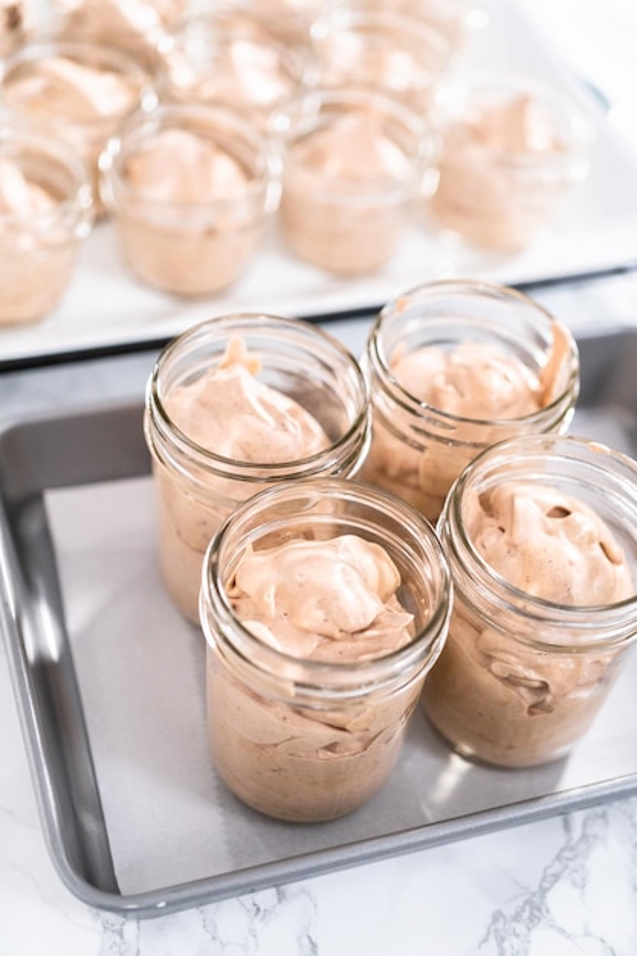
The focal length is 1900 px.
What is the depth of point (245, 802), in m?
0.623
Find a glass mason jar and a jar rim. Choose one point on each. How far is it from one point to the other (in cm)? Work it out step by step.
Glass mason jar: at (301, 692), depth ≈ 55.2 cm
Jar rim: at (332, 669), depth ≈ 54.5 cm
Offset across the image ≈ 1.2 cm
Depth offset = 55.2 − 54.5 = 0.7 cm
Distance = √(offset across the image² + depth offset²) = √(1.2² + 0.7²) = 1.4 cm
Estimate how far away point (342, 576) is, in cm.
58.0
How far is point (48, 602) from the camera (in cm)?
68.6
